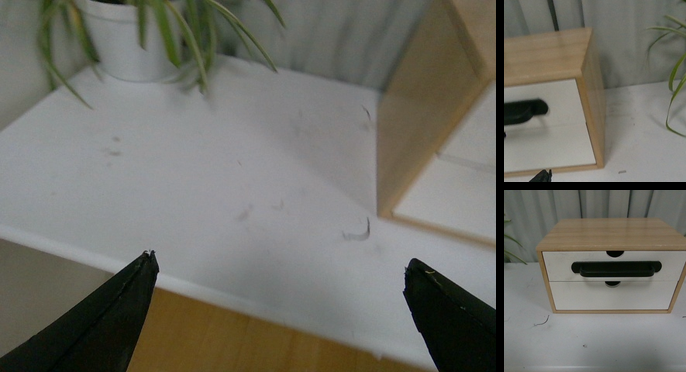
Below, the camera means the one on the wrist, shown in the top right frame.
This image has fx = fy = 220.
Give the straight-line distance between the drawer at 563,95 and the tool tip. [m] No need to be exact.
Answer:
Approximately 0.24 meters
